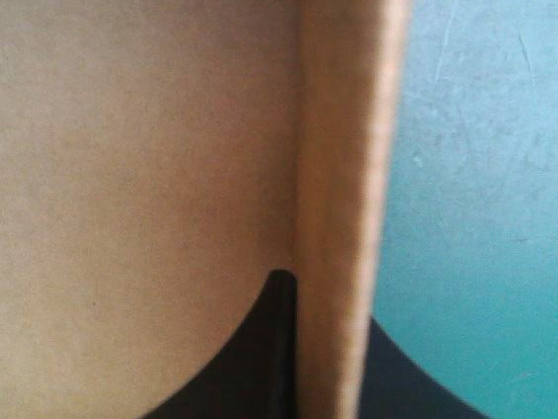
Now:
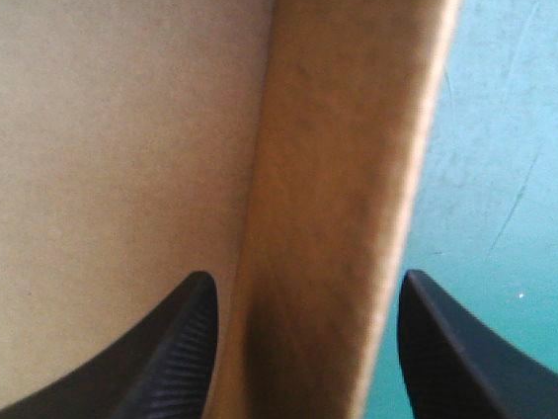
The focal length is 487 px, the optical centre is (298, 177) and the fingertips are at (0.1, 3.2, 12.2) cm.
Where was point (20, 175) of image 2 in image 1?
[73, 191]
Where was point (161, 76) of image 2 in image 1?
[195, 81]
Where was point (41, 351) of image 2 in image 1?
[110, 357]
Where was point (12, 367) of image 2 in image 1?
[85, 372]
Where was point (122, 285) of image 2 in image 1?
[180, 291]
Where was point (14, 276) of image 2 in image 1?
[78, 287]
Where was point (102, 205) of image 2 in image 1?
[151, 214]
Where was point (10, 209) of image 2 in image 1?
[68, 224]
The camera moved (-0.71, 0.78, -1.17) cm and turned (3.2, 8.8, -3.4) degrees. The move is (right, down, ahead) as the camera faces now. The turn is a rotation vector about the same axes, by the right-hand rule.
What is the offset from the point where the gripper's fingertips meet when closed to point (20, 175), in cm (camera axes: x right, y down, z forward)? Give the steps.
In image 1: (73, 191)
Lens distortion: small
With the camera's turn undone = (73, 191) rotated by (-3.2, -8.8, 3.4) degrees = (-28, 204)
Parallax in x = -28 - 20 = -48 px
Pixels from centre = -28 - 298 = -326 px
Depth = (focal length * move right - pixels from centre * move ahead) / parallax = (487 * (-0.71) - (-326) * (-1.17)) / (-48) = (-345.77 - 381.42) / (-48) = -727.19 / (-48) = 15.1 cm
Right of the camera = (x - centre x) * depth / focal length = (20 - 298) * 15.1 / 487 = -8.6 cm
Down from the camera = (y - centre y) * depth / focal length = (175 - 177) * 15.1 / 487 = -0.1 cm
Offset = (right, down, depth) - fingertips = (-8.6, -0.1, 15.1) - (0.1, 3.2, 12.2) = (-8.7, -3.3, 2.9) cm
Between the fingers? no
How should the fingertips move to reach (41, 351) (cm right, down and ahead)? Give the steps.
In image 1: (110, 357)
Lens distortion: small
With the camera's turn undone = (110, 357) rotated by (-3.2, -8.8, 3.4) degrees = (-1, 389)
Parallax in x = -1 - 41 = -42 px
Pixels from centre = -1 - 298 = -299 px
Depth = (focal length * move right - pixels from centre * move ahead) / parallax = (487 * (-0.71) - (-299) * (-1.17)) / (-42) = (-345.77 - 349.83) / (-42) = -695.6 / (-42) = 16.6 cm
Right of the camera = (x - centre x) * depth / focal length = (41 - 298) * 16.6 / 487 = -8.8 cm
Down from the camera = (y - centre y) * depth / focal length = (351 - 177) * 16.6 / 487 = 5.9 cm
Offset = (right, down, depth) - fingertips = (-8.8, 5.9, 16.6) - (0.1, 3.2, 12.2) = (-8.9, 2.7, 4.4) cm
Between the fingers? no
